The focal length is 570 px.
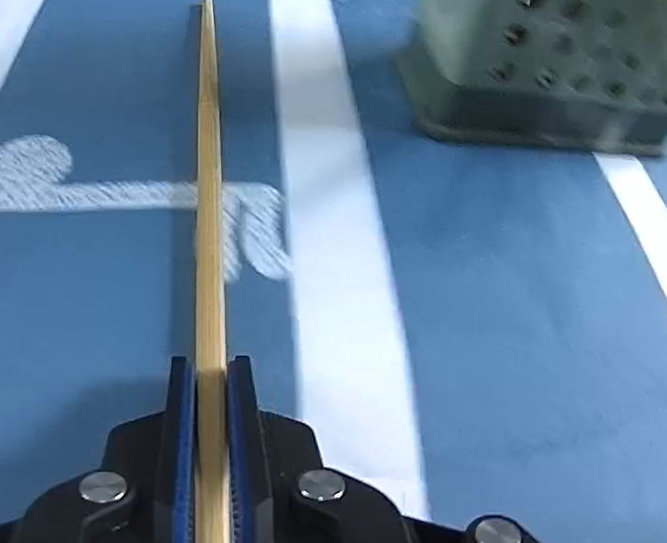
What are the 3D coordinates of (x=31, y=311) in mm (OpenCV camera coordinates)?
(-77, 11, 131)

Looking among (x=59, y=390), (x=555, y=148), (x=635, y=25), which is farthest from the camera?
(x=555, y=148)

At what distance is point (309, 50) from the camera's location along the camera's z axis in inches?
8.68

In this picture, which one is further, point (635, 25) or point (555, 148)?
point (555, 148)

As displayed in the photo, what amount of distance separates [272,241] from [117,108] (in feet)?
0.251

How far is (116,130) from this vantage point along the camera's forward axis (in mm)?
174

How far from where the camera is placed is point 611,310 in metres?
0.172

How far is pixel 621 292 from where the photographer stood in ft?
0.580

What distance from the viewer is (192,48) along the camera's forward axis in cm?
20.8

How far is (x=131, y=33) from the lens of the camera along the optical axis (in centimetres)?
20.7

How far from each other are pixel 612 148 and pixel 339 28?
0.130 m

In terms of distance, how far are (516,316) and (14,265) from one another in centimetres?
14.3

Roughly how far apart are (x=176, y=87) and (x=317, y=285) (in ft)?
0.308

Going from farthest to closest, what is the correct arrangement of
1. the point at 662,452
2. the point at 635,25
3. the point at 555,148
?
the point at 555,148, the point at 635,25, the point at 662,452

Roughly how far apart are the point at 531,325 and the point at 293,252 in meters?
0.074

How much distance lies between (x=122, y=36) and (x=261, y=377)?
6.08 inches

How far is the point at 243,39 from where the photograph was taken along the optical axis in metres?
0.217

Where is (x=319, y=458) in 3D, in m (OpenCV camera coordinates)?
(-0.001, 0.030, 0.089)

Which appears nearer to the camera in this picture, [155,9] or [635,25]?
[635,25]

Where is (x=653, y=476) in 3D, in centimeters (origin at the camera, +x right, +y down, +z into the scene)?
(9.6, 5.9, 14.0)

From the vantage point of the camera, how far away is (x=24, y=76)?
18.2 centimetres

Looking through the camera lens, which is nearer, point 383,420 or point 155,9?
point 383,420

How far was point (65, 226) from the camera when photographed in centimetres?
14.8
